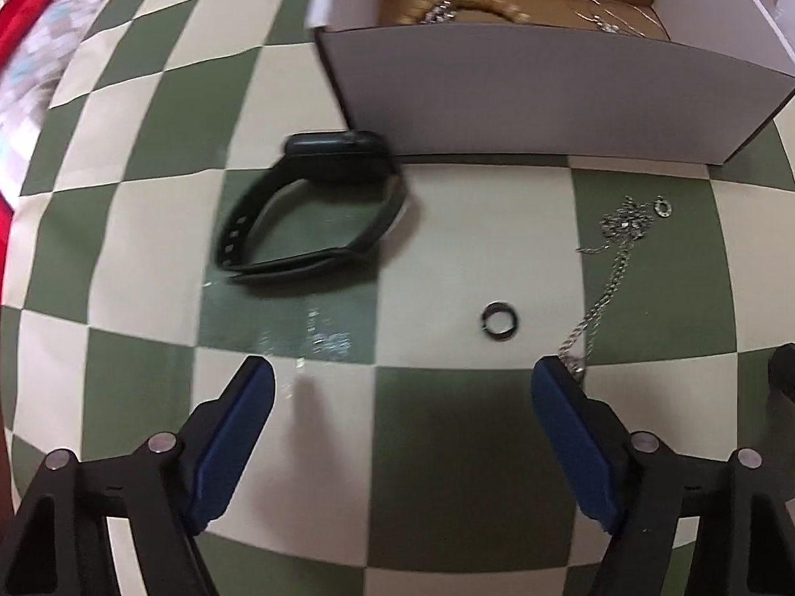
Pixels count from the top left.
Q1. To get to the cardboard box at (542, 86), must the black watch move right or left in the picture?
A1. right

Q2. Is the black watch wider than what fits between fingers that open to 6 in? Reply YES or NO.
A2. NO

